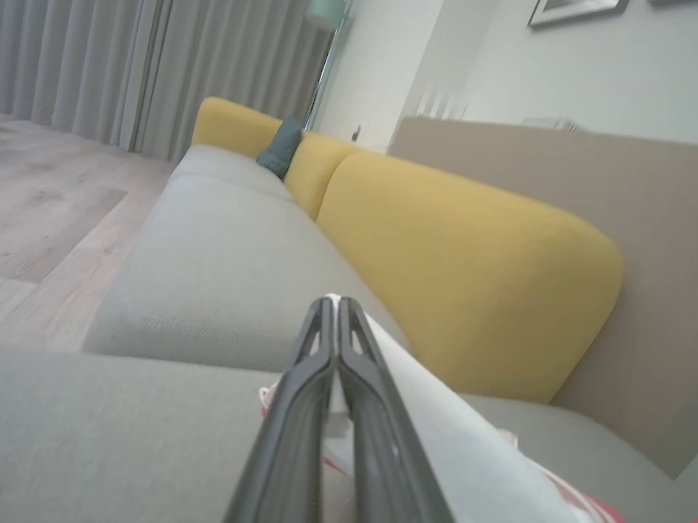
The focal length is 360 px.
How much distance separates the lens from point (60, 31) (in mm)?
2711

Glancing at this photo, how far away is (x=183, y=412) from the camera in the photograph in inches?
12.40

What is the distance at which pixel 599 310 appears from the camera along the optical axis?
709mm

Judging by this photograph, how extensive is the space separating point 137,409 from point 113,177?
7.894 ft

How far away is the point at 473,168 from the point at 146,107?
119.06 inches

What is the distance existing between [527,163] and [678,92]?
42.3cm

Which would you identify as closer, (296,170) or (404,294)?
(404,294)

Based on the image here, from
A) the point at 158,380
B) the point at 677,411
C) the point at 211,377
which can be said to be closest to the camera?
the point at 158,380

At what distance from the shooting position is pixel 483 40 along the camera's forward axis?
182.3 centimetres

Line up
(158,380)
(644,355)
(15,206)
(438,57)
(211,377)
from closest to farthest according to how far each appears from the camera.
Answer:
(158,380)
(211,377)
(644,355)
(15,206)
(438,57)

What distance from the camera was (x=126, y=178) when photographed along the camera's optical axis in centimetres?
228.8

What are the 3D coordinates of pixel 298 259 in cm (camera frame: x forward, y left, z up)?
(85.1, 12.1, 0.4)

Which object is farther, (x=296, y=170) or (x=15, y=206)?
(x=296, y=170)

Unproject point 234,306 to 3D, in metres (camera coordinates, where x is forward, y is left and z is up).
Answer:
(0.571, 0.185, -0.074)

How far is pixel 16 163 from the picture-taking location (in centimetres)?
179.0

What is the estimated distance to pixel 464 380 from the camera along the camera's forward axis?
68.9 centimetres

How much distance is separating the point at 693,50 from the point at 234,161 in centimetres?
191.3

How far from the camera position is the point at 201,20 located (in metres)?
3.009

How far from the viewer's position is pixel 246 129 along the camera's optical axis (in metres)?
2.547

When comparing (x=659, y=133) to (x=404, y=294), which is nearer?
(x=404, y=294)

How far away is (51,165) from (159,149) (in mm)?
1324

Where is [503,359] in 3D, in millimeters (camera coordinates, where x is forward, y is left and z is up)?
(677, -288, -184)

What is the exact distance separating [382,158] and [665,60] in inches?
33.35
